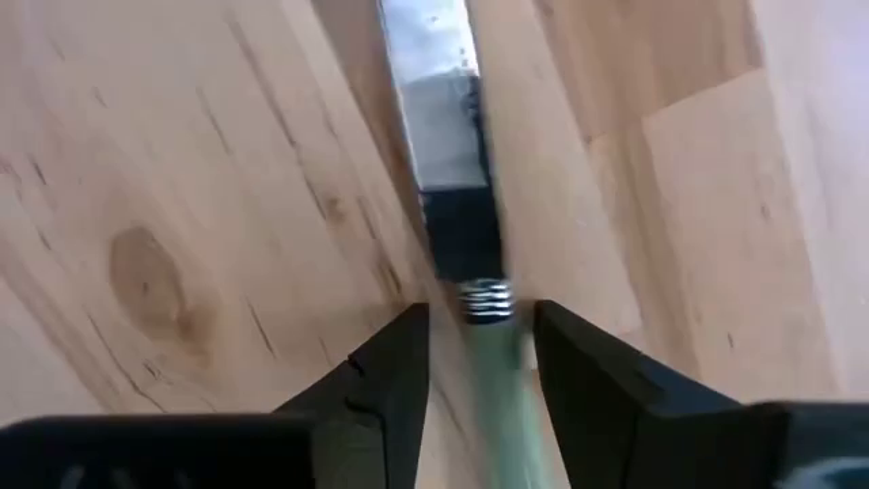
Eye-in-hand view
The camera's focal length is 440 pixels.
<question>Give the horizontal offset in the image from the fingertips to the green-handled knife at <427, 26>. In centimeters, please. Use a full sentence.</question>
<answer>Relative to the jaws, the side-to-side position of the green-handled knife at <427, 26> is 1.4 centimeters to the left.</answer>
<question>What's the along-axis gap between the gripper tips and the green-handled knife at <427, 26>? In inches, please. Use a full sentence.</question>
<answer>The forward distance from the fingertips along the gripper's pointing direction to the green-handled knife at <427, 26> is 0.3 inches.</answer>
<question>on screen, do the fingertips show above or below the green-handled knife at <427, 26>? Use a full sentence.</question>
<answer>The fingertips appear below the green-handled knife at <427, 26> in the photo.</answer>
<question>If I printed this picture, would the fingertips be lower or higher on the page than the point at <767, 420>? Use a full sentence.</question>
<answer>The fingertips are higher in the picture.</answer>
